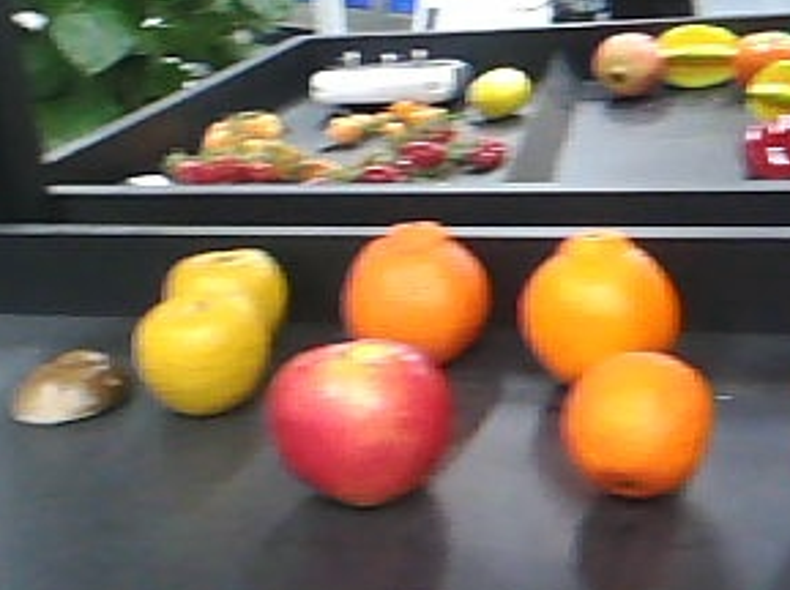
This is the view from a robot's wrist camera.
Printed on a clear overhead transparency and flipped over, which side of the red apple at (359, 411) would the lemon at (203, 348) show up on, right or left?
right
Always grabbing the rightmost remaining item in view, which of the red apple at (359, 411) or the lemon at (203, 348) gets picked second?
the lemon
